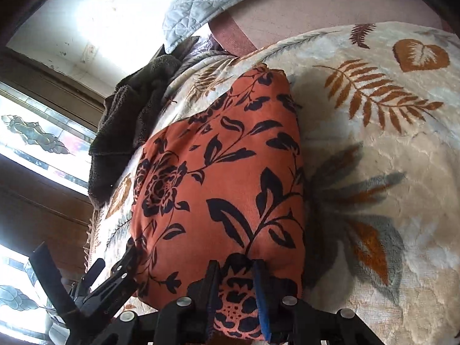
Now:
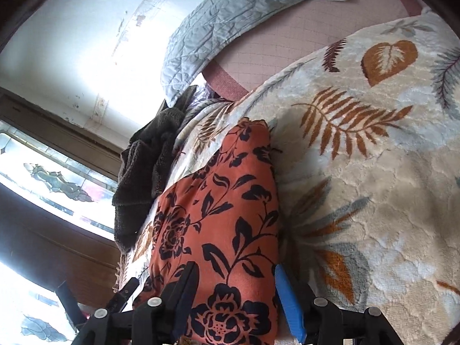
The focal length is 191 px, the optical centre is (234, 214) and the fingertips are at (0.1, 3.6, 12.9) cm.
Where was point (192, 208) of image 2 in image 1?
[189, 154]
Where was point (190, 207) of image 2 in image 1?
[185, 153]
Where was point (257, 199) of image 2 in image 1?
[287, 149]
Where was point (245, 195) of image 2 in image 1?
[270, 142]
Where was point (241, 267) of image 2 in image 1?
[267, 234]
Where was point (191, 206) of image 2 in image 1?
[188, 152]
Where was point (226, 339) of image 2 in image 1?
[242, 327]
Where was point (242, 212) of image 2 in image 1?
[269, 162]
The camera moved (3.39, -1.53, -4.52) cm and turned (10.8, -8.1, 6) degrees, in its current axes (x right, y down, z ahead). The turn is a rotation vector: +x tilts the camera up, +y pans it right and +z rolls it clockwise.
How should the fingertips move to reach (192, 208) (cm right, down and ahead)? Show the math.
In image 1: (189, 154)
Lens distortion: small
Corrected for the turn = (189, 154) rotated by (-10.8, 8.1, -6) degrees = (214, 196)
Parallax in x = 214 − 192 = 22 px
Pixels from centre = 214 − 234 = -20 px
Depth = (focal length × move right − pixels from centre × move ahead) / parallax = (191 × 3.39 − (-20) × (-4.52)) / 22 = (647.49 − 90.4) / 22 = 557.09 / 22 = 25.3 cm
Right of the camera ≈ -5.7 cm
Down from the camera ≈ -0.9 cm
Offset = (right, down, depth) − fingertips = (-5.7, -0.9, 25.3) − (0.1, 3.6, 12.9) = (-5.8, -4.5, 12.4) cm
Would the fingertips close on that exact spot? no
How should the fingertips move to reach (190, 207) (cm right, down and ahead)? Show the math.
In image 1: (185, 153)
Lens distortion: small
Corrected for the turn = (185, 153) rotated by (-10.8, 8.1, -6) degrees = (210, 196)
Parallax in x = 210 − 190 = 20 px
Pixels from centre = 210 − 234 = -24 px
Depth = (focal length × move right − pixels from centre × move ahead) / parallax = (191 × 3.39 − (-24) × (-4.52)) / 20 = (647.49 − 108.48) / 20 = 539.01 / 20 = 27.0 cm
Right of the camera ≈ -6.4 cm
Down from the camera ≈ -1.1 cm
Offset = (right, down, depth) − fingertips = (-6.4, -1.1, 27.0) − (0.1, 3.6, 12.9) = (-6.5, -4.7, 14.1) cm
Would the fingertips close on that exact spot? no
